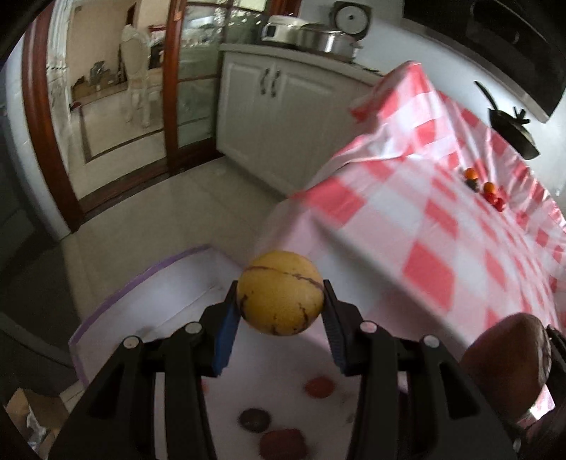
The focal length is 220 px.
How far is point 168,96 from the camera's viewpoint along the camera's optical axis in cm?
91.4

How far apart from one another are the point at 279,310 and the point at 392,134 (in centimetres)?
27.9

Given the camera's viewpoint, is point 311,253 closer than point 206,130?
Yes

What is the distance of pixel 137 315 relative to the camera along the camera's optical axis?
223mm

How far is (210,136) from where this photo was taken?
1.353 m

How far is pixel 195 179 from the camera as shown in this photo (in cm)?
121.2

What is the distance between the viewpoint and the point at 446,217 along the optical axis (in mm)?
221

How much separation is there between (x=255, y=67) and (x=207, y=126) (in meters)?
0.654

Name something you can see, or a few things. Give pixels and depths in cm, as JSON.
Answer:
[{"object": "white box", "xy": [142, 301], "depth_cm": 22.0}, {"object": "tablecloth", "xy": [407, 230], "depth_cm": 17.8}, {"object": "yellow fruit", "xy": [280, 292], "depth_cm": 9.2}]

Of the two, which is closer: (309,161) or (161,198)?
(309,161)

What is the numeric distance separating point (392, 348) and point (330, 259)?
0.308 ft

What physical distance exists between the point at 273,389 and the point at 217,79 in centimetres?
146.9

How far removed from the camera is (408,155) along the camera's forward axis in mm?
321

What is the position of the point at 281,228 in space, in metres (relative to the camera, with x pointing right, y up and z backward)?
(-0.001, 0.003, -0.172)

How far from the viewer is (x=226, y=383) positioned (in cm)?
23.6

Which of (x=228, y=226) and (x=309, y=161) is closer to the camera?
(x=309, y=161)

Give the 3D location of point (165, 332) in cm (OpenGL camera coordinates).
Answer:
(-17.1, -14.6, -26.0)

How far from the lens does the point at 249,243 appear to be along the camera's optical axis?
38.27 inches
